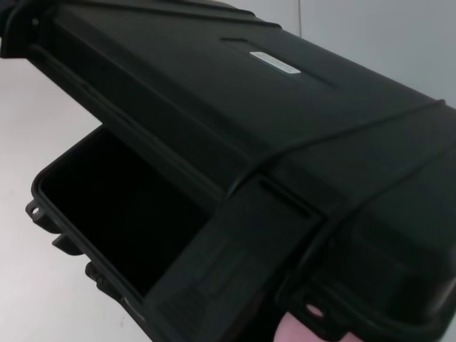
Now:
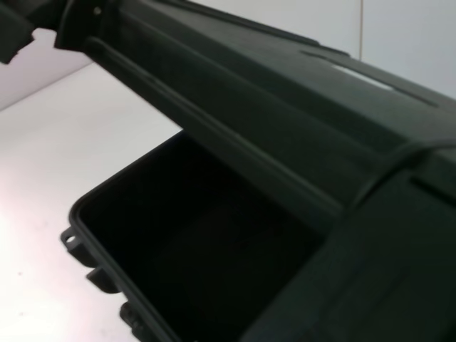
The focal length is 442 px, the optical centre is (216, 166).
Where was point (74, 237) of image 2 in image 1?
[38, 209]
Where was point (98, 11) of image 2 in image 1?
[36, 22]
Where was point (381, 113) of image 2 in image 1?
[258, 121]
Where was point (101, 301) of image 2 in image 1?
[70, 261]
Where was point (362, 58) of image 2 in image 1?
[302, 19]
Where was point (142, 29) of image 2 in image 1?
[75, 41]
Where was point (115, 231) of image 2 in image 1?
[76, 199]
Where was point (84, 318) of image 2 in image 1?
[56, 276]
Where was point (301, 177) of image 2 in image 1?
[200, 173]
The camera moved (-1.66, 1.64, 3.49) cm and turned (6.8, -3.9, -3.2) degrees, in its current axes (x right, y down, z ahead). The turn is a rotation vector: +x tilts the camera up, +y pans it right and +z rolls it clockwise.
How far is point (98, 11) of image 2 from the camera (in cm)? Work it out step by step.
Match in image 1: (36, 22)
Lens distortion: small
Without the rotation = (36, 22) rotated by (-6.8, 3.9, 3.2) degrees = (82, 72)
Parallax in y = 72 − 11 = 61 px
Pixels from centre = 72 − 166 = -94 px
Depth = (focal length × move down − pixels from centre × move ahead) ÷ parallax = (442 × 1.64 − (-94) × 3.49) ÷ 61 = (724.88 − (-328.06)) ÷ 61 = 1052.94 ÷ 61 = 17.3 cm
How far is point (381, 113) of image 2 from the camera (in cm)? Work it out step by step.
Match in image 1: (258, 121)
Lens distortion: small
Without the rotation = (258, 121) rotated by (-6.8, 3.9, 3.2) degrees = (289, 177)
Parallax in x = 289 − 381 = -92 px
Pixels from centre = 289 − 216 = 73 px
Depth = (focal length × move right − pixels from centre × move ahead) ÷ parallax = (442 × (-1.66) − 73 × 3.49) ÷ (-92) = (-733.72 − 254.77) ÷ (-92) = -988.49 ÷ (-92) = 10.7 cm
